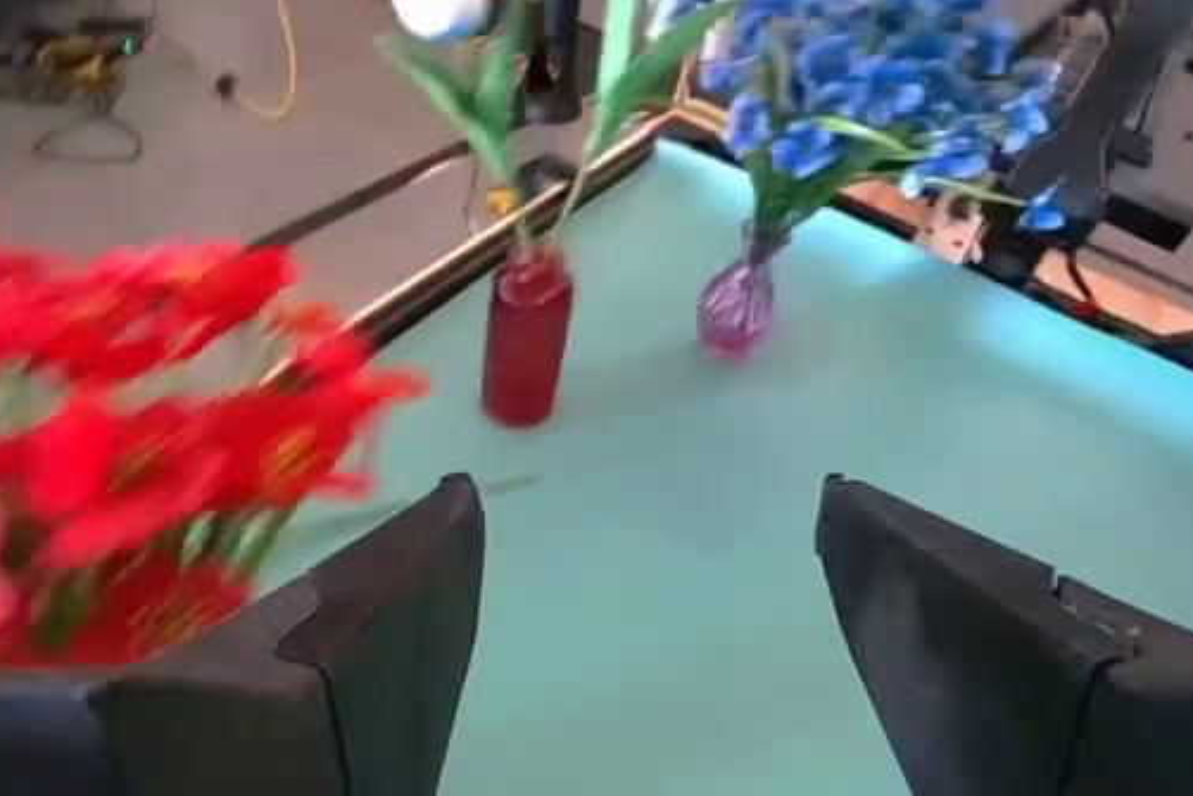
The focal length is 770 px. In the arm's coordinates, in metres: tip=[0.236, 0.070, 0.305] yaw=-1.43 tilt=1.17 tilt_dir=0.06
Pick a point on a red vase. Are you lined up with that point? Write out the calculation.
Red vase: pixel (526, 312)
Going straight down, the gripper lands: below the image
Error right in the image: about -0.012 m
Error up in the image: about 0.296 m
Image right, in the arm's axes = (cos(yaw), sin(yaw)) = (cos(-1.43), sin(-1.43)) = (0.140, -0.990)
Image up, in the arm's axes = (-sin(yaw), cos(yaw)) = (0.990, 0.140)
Move = error right * image right + error up * image up = -0.012 * (0.140, -0.990) + 0.296 * (0.990, 0.140) = (0.291, 0.053) m
Goal = tip + move = (0.236, 0.070) + (0.291, 0.053) = (0.527, 0.123) m
Distance to move = sqrt(0.291^2 + 0.053^2) = 0.296 m
Lined up (within 0.02 m)? 0.296 >= 0.02, so no
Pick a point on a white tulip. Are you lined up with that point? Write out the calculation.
White tulip: pixel (436, 3)
Going straight down, the gripper lands: below the image
Error right in the image: about -0.065 m
Error up in the image: about 0.239 m
Image right, in the arm's axes = (cos(yaw), sin(yaw)) = (cos(-1.43), sin(-1.43)) = (0.140, -0.990)
Image up, in the arm's axes = (-sin(yaw), cos(yaw)) = (0.990, 0.140)
Move = error right * image right + error up * image up = -0.065 * (0.140, -0.990) + 0.239 * (0.990, 0.140) = (0.228, 0.098) m
Goal = tip + move = (0.236, 0.070) + (0.228, 0.098) = (0.464, 0.168) m
Distance to move = sqrt(0.228^2 + 0.098^2) = 0.248 m
Lined up (within 0.02 m)? 0.248 >= 0.02, so no
